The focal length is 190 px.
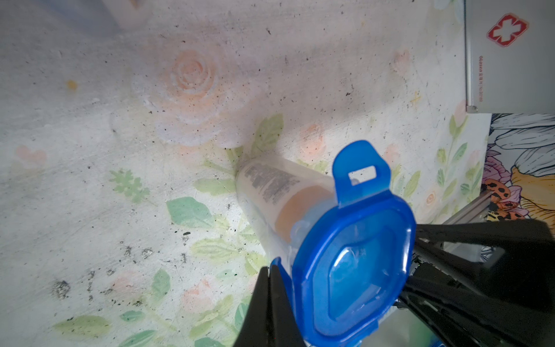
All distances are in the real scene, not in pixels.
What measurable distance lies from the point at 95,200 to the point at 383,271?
23.0 cm

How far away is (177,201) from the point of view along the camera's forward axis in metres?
0.198

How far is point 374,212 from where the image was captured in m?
0.097

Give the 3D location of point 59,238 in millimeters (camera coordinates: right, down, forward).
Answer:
(-181, 57, 166)

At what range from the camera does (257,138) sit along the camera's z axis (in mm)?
217

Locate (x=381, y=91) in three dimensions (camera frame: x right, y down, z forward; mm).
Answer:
(157, -102, 277)

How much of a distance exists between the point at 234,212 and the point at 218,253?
51mm

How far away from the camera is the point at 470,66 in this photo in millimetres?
334

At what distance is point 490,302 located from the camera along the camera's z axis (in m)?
0.106

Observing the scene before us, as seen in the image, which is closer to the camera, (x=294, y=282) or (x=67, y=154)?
(x=294, y=282)

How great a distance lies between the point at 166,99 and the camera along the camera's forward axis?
175 mm

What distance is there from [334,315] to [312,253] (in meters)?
0.046

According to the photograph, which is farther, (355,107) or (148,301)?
(355,107)

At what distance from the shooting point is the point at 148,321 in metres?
0.214

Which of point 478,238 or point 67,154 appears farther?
point 67,154

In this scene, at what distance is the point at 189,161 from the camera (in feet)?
0.638

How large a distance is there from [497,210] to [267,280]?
0.732m

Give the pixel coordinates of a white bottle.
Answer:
[271, 183]
